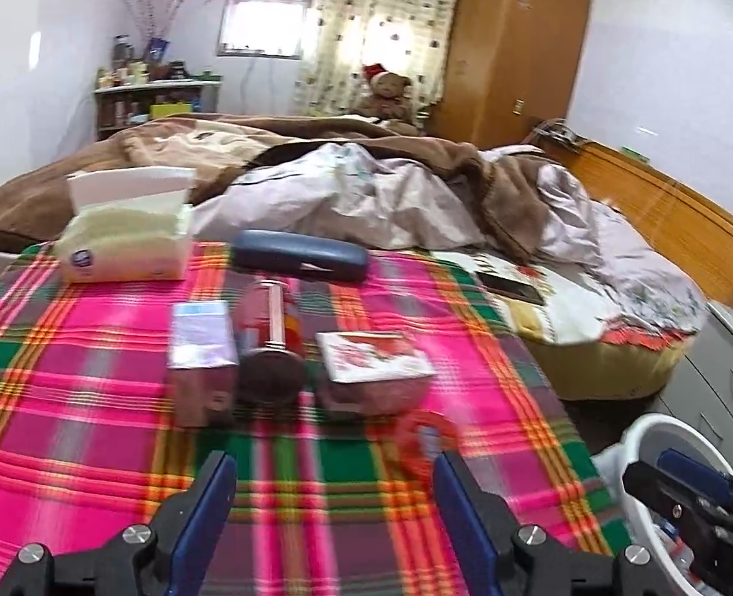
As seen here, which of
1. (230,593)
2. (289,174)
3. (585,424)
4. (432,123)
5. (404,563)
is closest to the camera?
(230,593)

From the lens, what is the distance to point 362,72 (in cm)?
229.5

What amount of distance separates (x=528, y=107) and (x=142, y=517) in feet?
7.535

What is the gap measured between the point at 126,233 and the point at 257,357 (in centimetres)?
21.2

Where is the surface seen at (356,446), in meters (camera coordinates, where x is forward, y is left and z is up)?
(0.233, 0.006, -0.094)

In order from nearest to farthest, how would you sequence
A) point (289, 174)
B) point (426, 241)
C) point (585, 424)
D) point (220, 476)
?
point (220, 476)
point (289, 174)
point (426, 241)
point (585, 424)

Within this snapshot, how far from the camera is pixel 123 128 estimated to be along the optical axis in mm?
1869

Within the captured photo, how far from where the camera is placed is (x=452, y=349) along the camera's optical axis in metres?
0.349

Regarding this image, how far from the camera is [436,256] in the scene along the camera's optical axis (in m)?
0.839

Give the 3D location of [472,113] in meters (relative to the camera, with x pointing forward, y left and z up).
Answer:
(1.926, -0.595, 1.035)

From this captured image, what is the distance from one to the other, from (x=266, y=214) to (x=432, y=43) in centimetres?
236.4

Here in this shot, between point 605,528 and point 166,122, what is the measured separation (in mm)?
1800

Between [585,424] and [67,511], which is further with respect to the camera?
[585,424]

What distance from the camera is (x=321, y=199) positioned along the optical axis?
655 millimetres

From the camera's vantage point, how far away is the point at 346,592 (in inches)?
5.91

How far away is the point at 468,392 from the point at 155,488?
0.240 meters

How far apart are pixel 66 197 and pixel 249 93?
2193mm

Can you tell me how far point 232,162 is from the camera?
39.56 inches

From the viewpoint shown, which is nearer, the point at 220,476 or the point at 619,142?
the point at 220,476

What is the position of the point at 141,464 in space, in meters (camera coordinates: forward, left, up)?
(0.182, 0.131, -0.093)

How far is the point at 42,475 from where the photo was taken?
0.150 meters

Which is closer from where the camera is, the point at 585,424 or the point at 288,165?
the point at 288,165

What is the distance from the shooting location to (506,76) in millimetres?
1730
